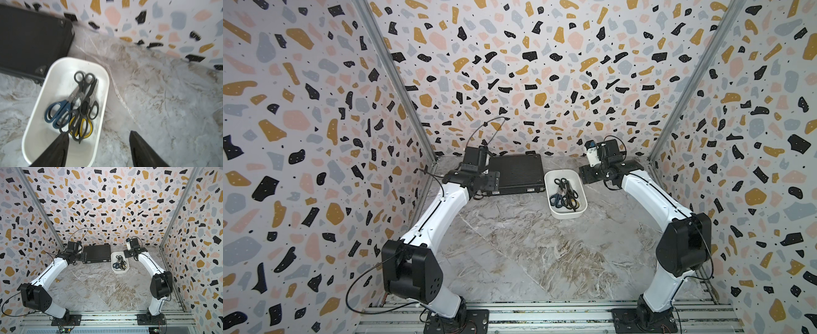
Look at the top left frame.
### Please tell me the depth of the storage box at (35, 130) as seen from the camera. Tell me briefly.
Roughly 24cm.

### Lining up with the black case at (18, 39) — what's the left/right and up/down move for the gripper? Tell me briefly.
Adjust 24cm to the left and 7cm up.

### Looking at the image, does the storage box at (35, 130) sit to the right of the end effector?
Nope

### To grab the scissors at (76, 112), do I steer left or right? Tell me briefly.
left

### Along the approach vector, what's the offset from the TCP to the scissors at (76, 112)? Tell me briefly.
14cm forward.

